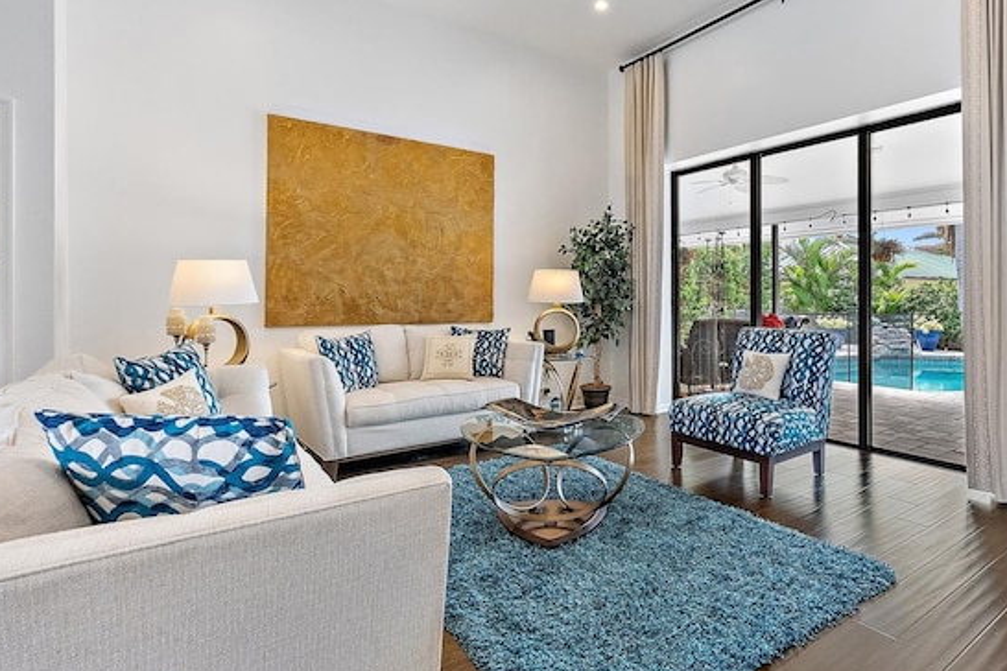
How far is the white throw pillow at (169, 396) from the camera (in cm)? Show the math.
Endpoints: (122, 412), (199, 384)
Actual span ~ 32.7 cm
Span in the image = sqrt((199 - 122)**2 + (412 - 384)**2) = 82 px
Focal length ~ 570 px
Distance from the camera = focal length * actual span / span in the image = 570 * 32.7 / 82 = 227.3 cm
